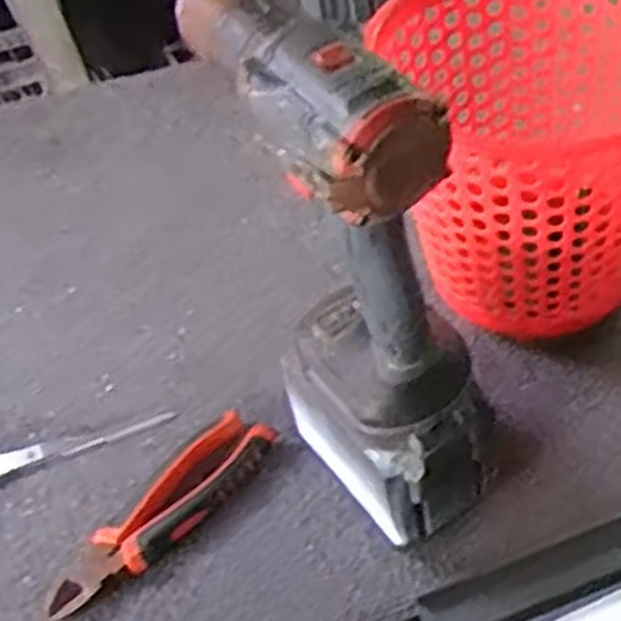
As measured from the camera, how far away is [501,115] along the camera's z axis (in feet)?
2.138

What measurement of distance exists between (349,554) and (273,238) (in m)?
0.279

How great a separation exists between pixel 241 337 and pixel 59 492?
150mm

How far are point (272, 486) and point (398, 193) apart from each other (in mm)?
266

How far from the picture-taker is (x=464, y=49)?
620 mm

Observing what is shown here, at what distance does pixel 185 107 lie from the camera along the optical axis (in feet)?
2.838

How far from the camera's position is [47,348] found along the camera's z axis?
0.693 m

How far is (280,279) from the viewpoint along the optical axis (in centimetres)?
68.8

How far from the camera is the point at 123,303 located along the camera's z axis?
2.357 ft

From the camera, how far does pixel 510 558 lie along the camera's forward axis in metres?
0.506

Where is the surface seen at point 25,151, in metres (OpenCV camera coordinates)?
(-0.238, -0.137, 0.860)

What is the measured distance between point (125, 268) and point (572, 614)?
1.451 ft

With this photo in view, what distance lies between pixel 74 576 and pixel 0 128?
0.472 meters

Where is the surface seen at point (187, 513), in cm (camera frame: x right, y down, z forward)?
(-6.8, 11.7, 56.2)

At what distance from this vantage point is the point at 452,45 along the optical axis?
61.4 cm

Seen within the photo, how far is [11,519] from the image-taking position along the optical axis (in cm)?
59.7

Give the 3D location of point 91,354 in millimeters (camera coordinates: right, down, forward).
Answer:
(-147, 30, 684)
